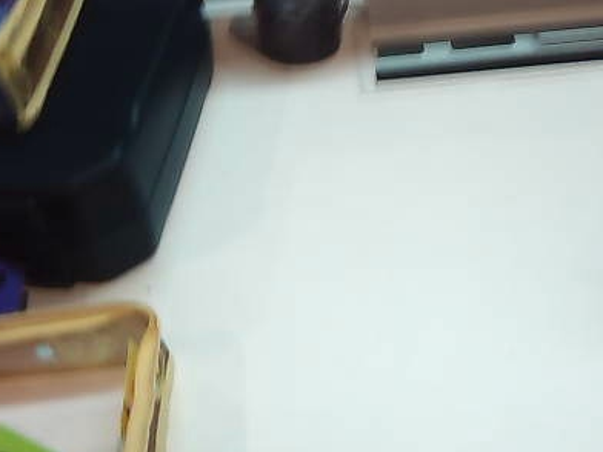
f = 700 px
I need to know: is the gold-rimmed tray near 142,385 over 70 centimetres from the camera? Reply YES or NO.
NO
Please tell me the depth of the spot at 214,139 as seen from the camera. (in centimetres) Leave out the unit.
56.2
ok so the spot at 296,398 and the spot at 214,226, which one is further away from the camera in this shot
spot at 214,226
How far is the spot at 393,431 from me, looking through this camera in centimetres? Leave out the unit.
36.9
does the spot at 128,311 sit further than 20 centimetres away from the lens
Reply YES or NO.
YES
Check the photo: how much farther is the spot at 340,131 than the spot at 65,252 in centimetres? Leave out the unit.
12.4
